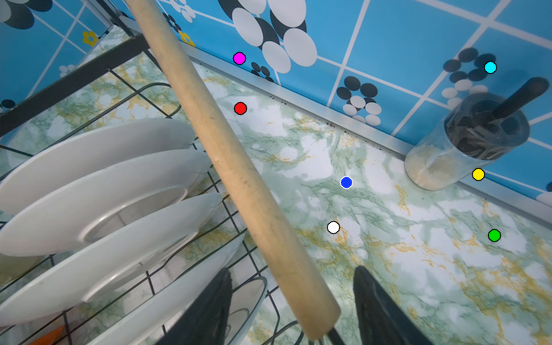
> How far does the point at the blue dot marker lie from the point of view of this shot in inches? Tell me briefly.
11.3in, roughly.
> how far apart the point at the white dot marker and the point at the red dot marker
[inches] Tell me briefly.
Close to 9.3in.
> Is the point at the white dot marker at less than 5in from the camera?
No
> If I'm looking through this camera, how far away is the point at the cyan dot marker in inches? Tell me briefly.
I'd estimate 7.3in.
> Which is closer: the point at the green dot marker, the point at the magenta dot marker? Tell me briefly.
Going with the point at the green dot marker.
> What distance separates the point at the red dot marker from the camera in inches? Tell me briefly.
Close to 13.3in.
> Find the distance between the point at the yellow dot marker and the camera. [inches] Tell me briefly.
It's roughly 10.9in from the lens.
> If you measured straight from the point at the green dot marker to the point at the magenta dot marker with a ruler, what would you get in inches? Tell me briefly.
Estimated: 18.2in.
